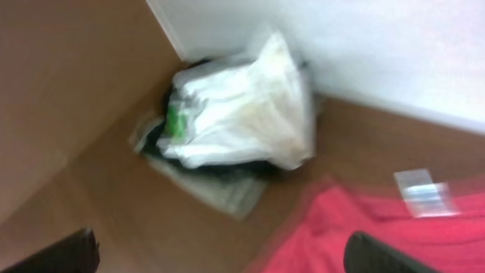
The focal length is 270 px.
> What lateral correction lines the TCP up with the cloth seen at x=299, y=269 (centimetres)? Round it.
9 to the right
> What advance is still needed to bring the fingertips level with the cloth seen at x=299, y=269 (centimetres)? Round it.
15
